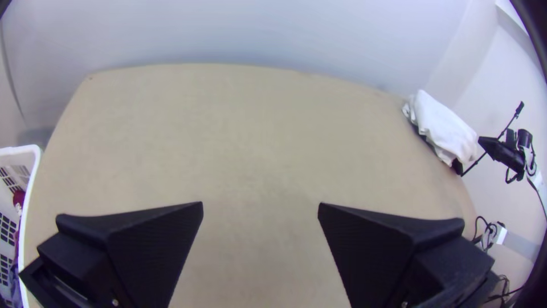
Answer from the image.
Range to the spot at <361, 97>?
~0.524m
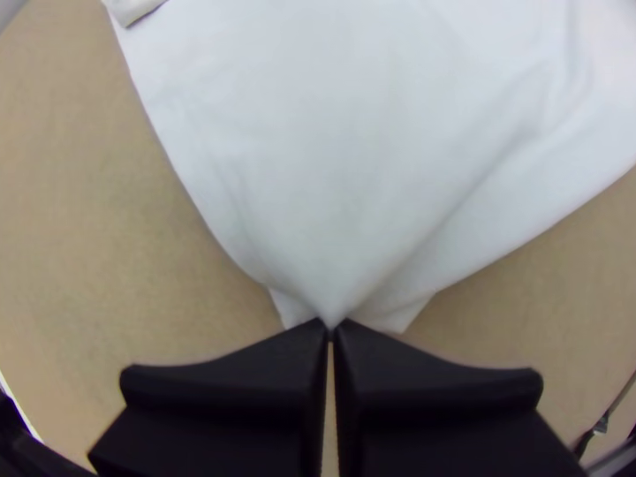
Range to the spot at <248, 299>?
~0.149m
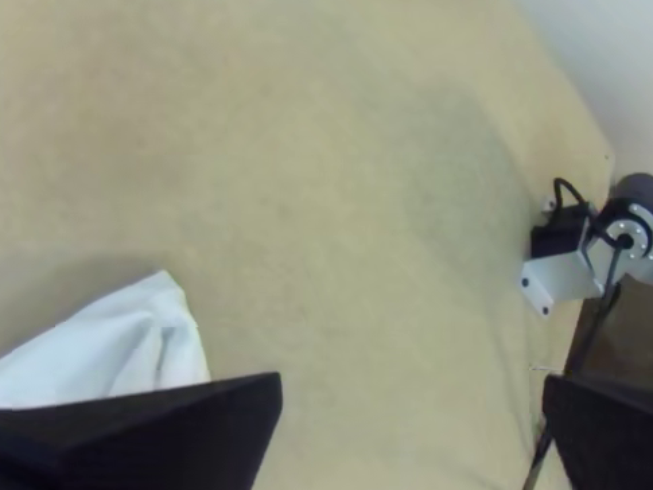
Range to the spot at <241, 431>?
~0.090m
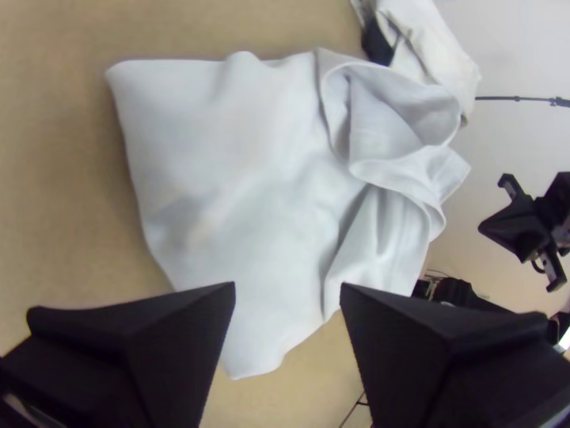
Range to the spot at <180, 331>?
~0.061m
